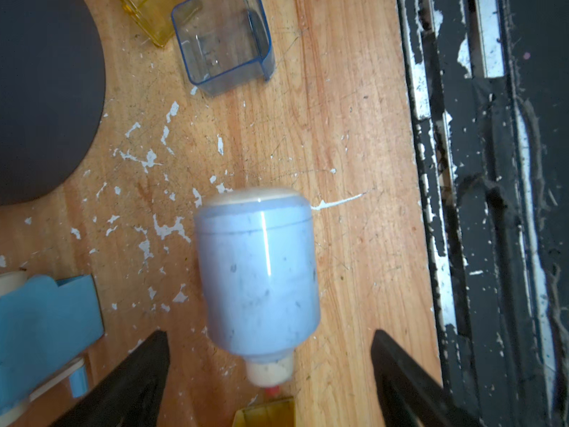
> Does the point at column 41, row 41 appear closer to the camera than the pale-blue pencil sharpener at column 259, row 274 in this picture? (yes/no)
no
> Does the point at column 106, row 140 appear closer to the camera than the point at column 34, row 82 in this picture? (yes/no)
no
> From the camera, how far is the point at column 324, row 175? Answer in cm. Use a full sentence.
From the look of it, the point at column 324, row 175 is 17.6cm from the camera.
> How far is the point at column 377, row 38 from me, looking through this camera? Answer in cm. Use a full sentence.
The camera sees the point at column 377, row 38 at a depth of 16.9cm.
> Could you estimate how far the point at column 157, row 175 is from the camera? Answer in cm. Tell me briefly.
The depth of the point at column 157, row 175 is 17.9cm.
